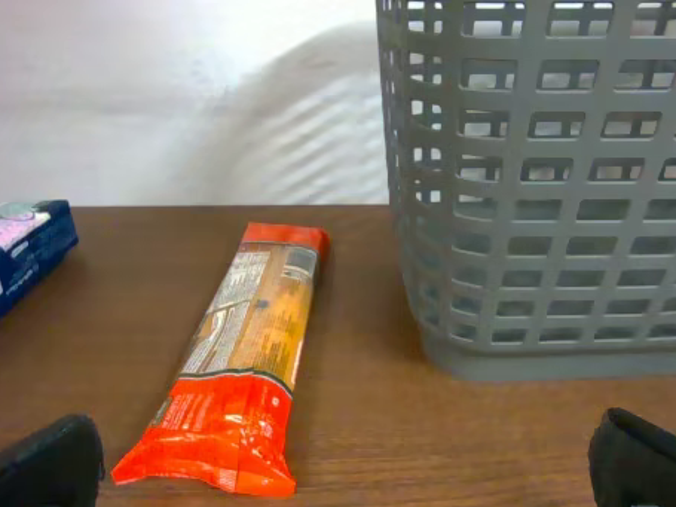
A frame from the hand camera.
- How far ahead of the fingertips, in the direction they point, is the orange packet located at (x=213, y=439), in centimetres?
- roughly 12.5 cm
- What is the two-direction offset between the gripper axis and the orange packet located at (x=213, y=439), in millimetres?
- left: 78 mm and down: 127 mm
